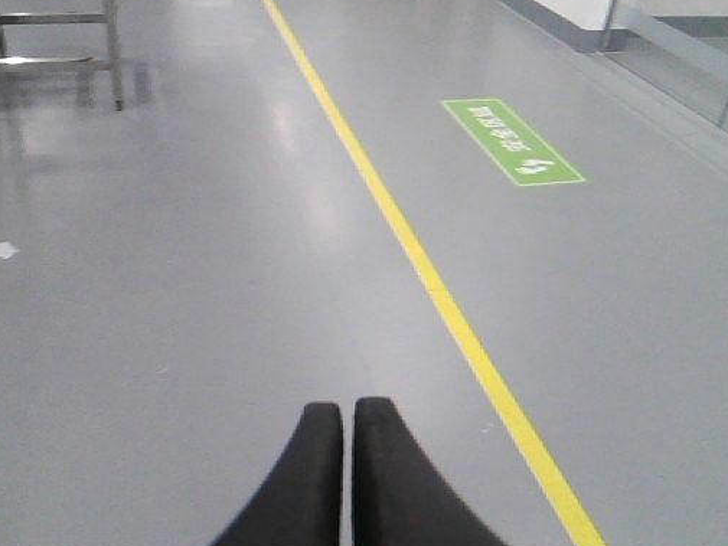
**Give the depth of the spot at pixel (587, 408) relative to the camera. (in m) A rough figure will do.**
1.46 m.

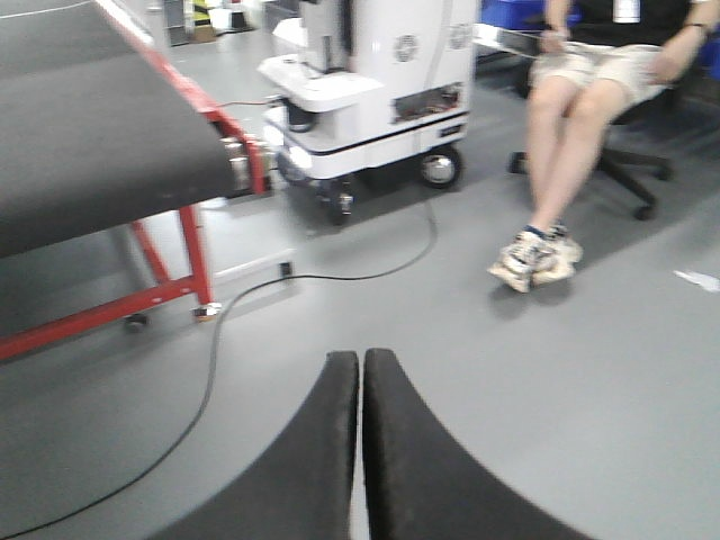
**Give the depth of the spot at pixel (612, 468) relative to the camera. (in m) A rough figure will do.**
1.24 m.

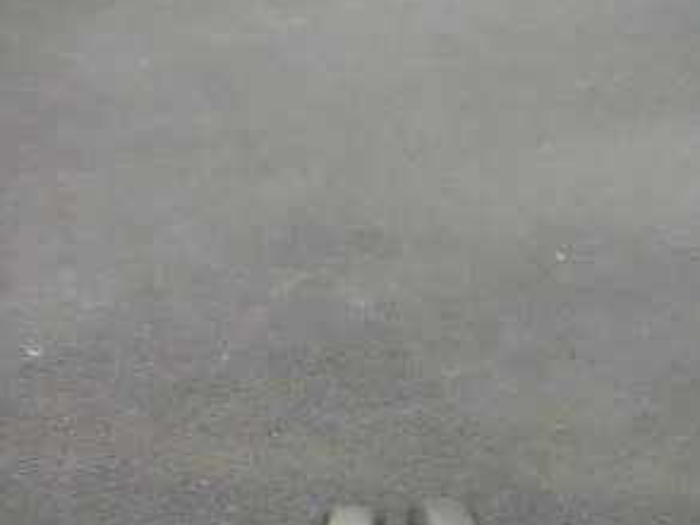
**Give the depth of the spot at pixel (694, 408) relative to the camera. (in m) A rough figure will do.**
0.54 m.

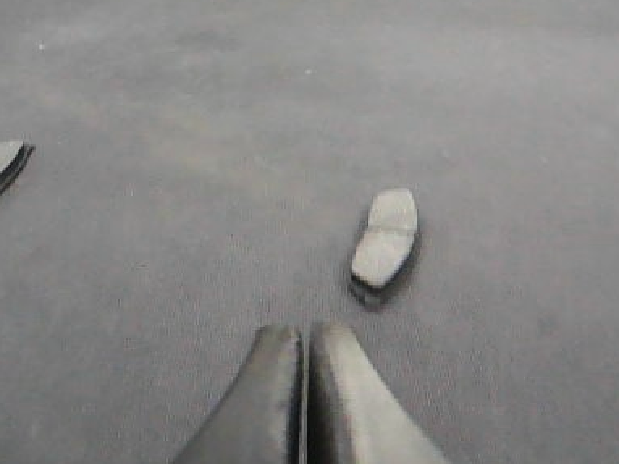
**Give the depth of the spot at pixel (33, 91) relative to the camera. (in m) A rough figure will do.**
0.72 m.

